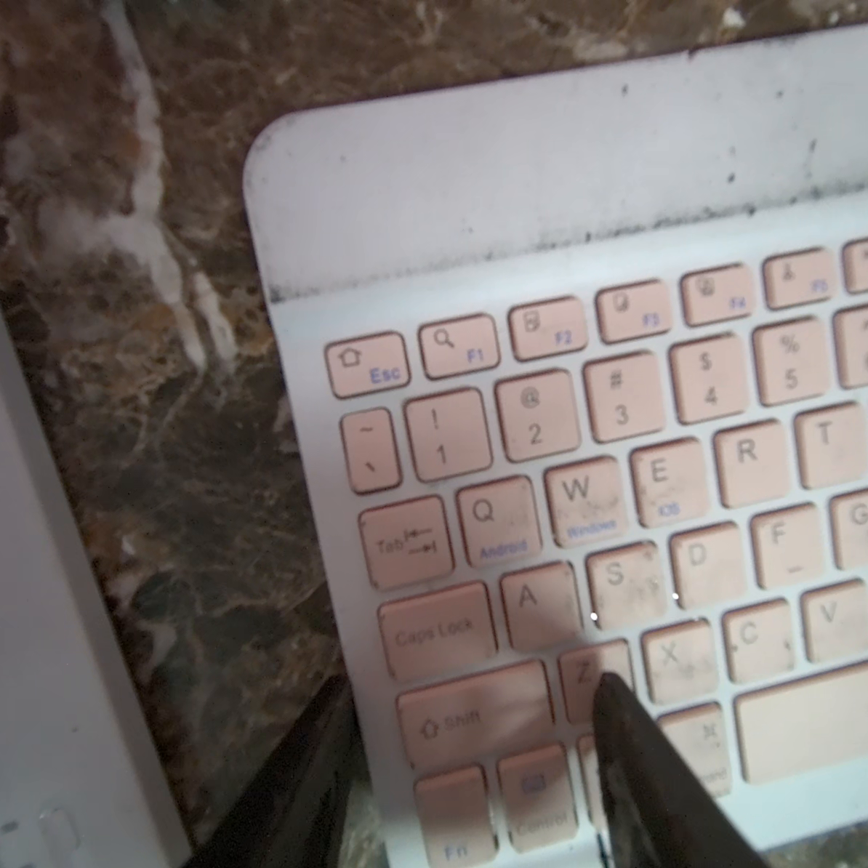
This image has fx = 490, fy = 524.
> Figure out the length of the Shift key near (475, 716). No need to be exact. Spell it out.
three centimetres
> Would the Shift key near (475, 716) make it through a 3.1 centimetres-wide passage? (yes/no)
yes
